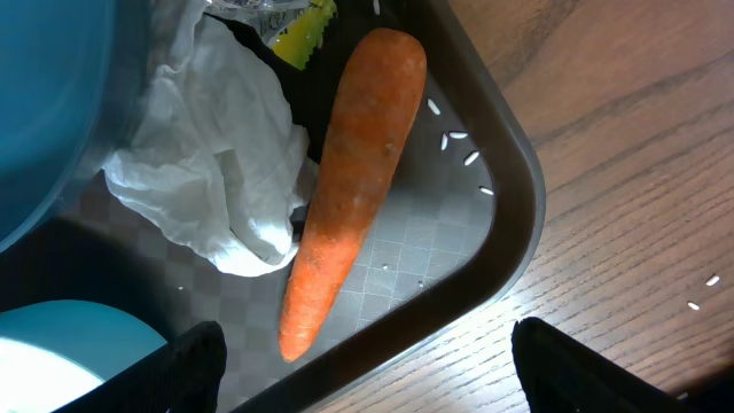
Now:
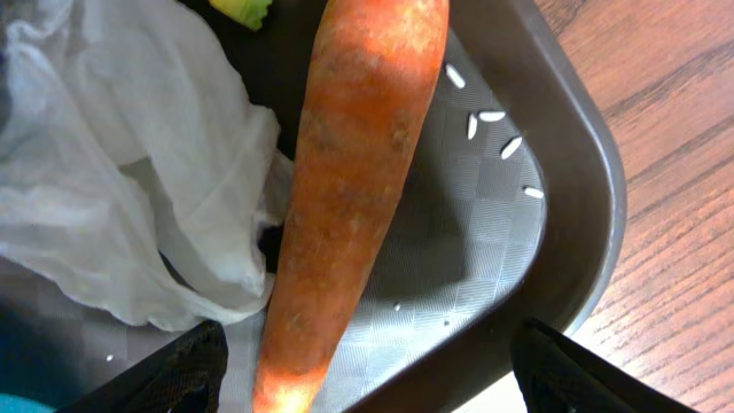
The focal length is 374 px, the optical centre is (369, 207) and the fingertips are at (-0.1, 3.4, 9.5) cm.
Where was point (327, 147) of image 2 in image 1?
[342, 151]
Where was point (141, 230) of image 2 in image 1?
[222, 196]
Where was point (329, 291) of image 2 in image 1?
[338, 245]
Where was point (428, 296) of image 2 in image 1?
[408, 261]
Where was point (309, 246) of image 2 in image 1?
[326, 214]
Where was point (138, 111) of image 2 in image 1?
[228, 123]
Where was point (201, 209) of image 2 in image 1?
[260, 185]
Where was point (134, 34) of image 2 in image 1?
[228, 75]
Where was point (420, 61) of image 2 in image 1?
[403, 102]
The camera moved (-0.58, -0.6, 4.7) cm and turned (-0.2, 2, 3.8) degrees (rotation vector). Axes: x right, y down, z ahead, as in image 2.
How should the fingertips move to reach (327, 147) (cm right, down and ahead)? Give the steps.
Match in image 1: (342, 151)
Lens distortion: small
With the camera's turn undone = (342, 151) rotated by (0.2, -2, -3.8) degrees = (325, 152)
Parallax in y = 152 - 147 = 5 px, too small to triangulate
Depth ≈ 7.9 cm
Right of the camera = (x - centre x) · depth / focal length = (327 - 369) · 7.9 / 374 = -0.9 cm
Down from the camera = (y - centre y) · depth / focal length = (147 - 207) · 7.9 / 374 = -1.3 cm
Offset = (right, down, depth) - fingertips = (-0.9, -1.3, 7.9) - (-0.1, 3.4, 9.5) = (-0.8, -4.7, -1.6) cm
Between the fingers? no
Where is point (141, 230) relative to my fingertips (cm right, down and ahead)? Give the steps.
Match in image 1: (222, 196)
Lens distortion: small
With the camera's turn undone = (222, 196) rotated by (0.2, -2, -3.8) degrees = (206, 205)
Parallax in x = 206 - 141 = 65 px
Pixels from centre = 206 - 369 = -163 px
Depth = (focal length · move right - pixels from centre · move ahead) / parallax = (374 · (-0.58) - (-163) · 4.7) / 65 = (-216.92 - (-766.1)) / 65 = 549.18 / 65 = 8.4 cm
Right of the camera = (x - centre x) · depth / focal length = (141 - 369) · 8.4 / 374 = -5.1 cm
Down from the camera = (y - centre y) · depth / focal length = (230 - 207) · 8.4 / 374 = 0.5 cm
Offset = (right, down, depth) - fingertips = (-5.1, 0.5, 8.4) - (-0.1, 3.4, 9.5) = (-5.0, -2.9, -1.1) cm
Between the fingers? no
